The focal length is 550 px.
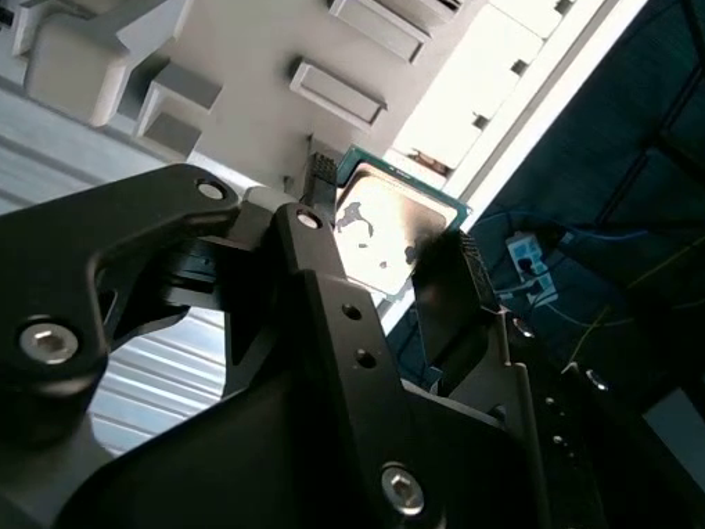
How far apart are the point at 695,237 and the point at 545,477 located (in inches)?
61.43

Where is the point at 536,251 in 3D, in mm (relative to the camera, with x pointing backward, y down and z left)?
(-1378, -33, -466)

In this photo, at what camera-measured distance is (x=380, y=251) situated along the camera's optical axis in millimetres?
154

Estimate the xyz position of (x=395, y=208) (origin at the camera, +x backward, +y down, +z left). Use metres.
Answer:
(-0.146, -0.015, -0.012)

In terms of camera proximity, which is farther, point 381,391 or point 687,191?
point 687,191

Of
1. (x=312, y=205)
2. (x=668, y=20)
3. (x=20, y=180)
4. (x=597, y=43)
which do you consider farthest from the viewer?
(x=668, y=20)

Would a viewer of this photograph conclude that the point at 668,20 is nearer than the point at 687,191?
Yes

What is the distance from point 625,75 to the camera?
1.143 metres

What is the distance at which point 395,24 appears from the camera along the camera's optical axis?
302mm

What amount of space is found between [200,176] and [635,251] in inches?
58.75

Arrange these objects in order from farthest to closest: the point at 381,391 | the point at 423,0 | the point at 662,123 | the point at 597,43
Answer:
the point at 662,123 > the point at 597,43 > the point at 423,0 > the point at 381,391

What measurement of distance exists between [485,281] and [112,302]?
88 mm

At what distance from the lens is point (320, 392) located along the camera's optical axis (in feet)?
0.245

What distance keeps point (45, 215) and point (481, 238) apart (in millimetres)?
1351

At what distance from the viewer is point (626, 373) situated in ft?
5.338

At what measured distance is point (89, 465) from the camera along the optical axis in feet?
0.209

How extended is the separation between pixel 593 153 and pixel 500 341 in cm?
126.9

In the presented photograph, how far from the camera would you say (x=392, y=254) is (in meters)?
0.154

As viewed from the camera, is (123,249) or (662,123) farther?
(662,123)

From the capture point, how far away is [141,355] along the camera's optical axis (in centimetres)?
46.5

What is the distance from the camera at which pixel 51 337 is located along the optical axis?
65mm

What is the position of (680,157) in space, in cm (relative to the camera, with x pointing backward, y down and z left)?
(-116.5, -23.2, -70.8)
